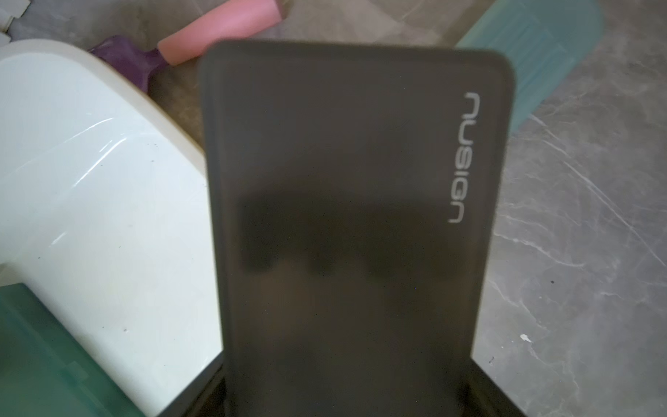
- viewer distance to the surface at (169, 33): 0.219m
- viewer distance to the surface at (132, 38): 0.221m
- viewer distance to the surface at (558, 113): 0.202m
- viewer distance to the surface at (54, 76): 0.152m
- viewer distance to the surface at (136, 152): 0.218m
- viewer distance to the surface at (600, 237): 0.203m
